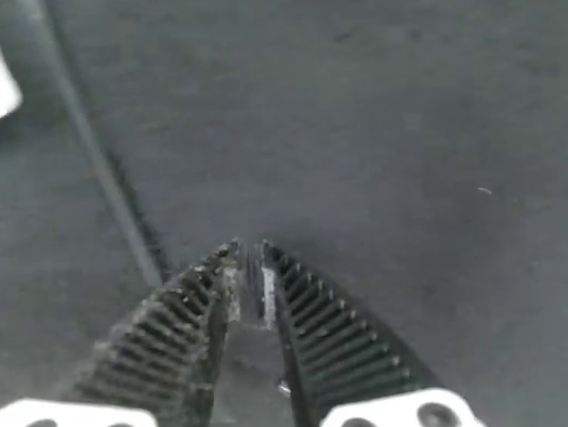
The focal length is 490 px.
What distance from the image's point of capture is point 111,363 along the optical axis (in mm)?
89

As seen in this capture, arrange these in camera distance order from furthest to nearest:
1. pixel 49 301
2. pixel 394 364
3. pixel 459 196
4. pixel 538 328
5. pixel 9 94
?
pixel 538 328, pixel 459 196, pixel 49 301, pixel 9 94, pixel 394 364

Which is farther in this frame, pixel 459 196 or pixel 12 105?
pixel 459 196

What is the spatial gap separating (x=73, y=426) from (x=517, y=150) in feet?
0.500

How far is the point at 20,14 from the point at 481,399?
21.4cm

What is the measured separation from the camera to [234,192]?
147mm

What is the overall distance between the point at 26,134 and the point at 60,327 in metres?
0.060

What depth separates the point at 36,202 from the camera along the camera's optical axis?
0.134 m

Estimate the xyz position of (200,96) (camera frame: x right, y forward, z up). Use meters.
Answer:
(-0.023, 0.134, 0.032)

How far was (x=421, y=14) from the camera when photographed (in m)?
0.140

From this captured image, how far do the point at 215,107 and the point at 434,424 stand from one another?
0.310 ft

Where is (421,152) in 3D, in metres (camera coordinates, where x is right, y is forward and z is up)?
(0.044, 0.157, 0.020)

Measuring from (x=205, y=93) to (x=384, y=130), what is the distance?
56mm

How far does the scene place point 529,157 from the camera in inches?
6.63

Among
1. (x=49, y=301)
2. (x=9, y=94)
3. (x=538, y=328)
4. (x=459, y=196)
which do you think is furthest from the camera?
(x=538, y=328)

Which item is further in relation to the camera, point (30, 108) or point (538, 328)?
point (538, 328)

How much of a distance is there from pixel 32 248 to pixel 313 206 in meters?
0.083

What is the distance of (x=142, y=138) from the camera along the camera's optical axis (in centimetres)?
13.4

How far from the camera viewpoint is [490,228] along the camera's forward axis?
0.176 metres

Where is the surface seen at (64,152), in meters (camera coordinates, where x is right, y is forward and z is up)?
(-0.059, 0.131, 0.016)

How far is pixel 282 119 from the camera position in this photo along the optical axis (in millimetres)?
142

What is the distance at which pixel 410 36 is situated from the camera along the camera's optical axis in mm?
141

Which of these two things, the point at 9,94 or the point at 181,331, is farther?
the point at 9,94
